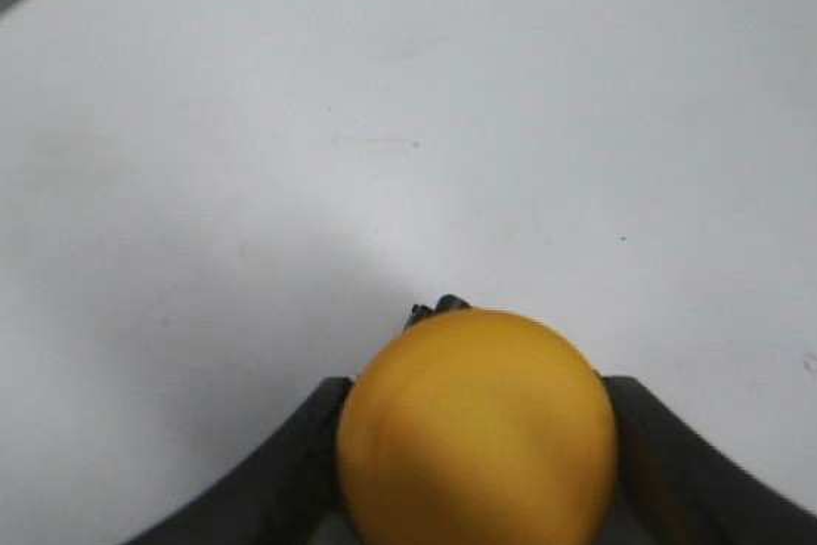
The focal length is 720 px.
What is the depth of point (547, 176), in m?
0.22
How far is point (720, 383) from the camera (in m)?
0.23
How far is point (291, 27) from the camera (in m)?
0.20
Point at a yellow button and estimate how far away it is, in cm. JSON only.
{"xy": [476, 452], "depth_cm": 9.6}
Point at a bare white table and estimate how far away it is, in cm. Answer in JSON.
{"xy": [488, 132], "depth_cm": 21.2}
